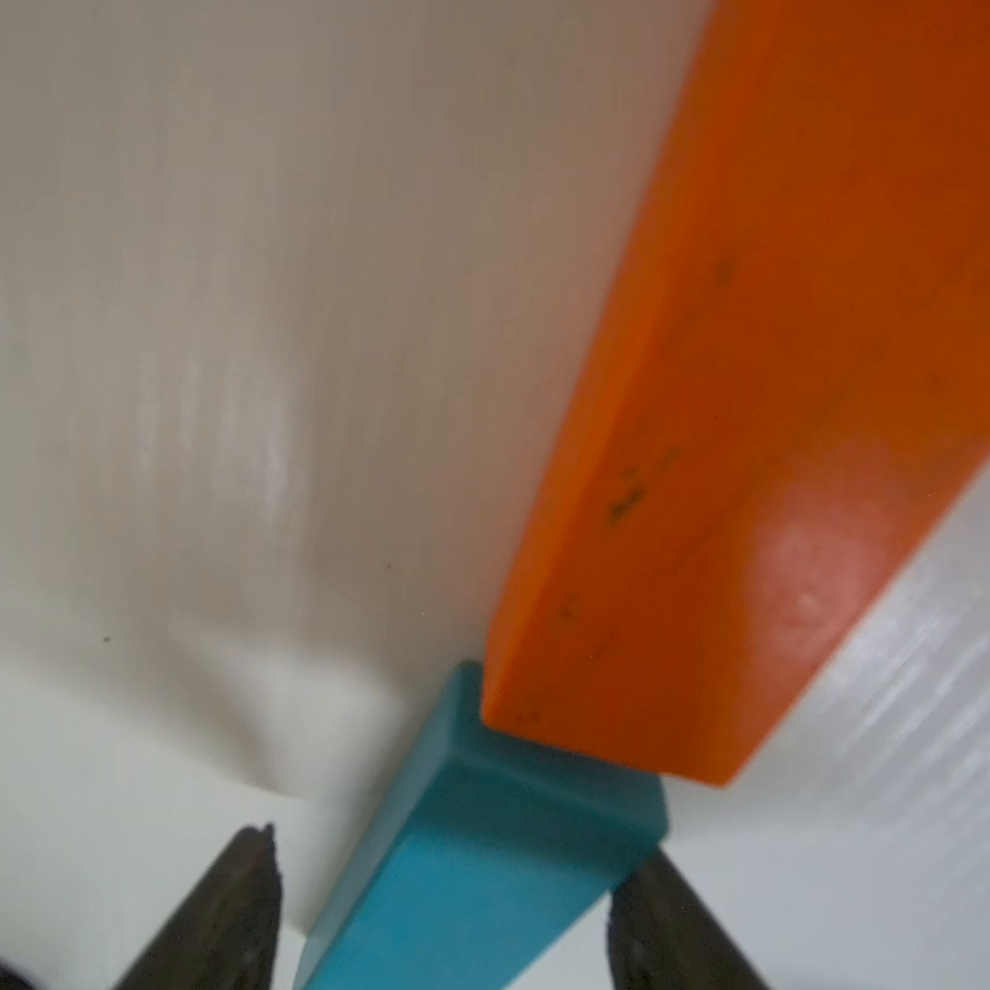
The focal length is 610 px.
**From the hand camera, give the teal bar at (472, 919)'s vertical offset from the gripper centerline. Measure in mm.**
down 2

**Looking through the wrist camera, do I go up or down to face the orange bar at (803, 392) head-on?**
up

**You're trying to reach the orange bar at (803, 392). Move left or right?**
right

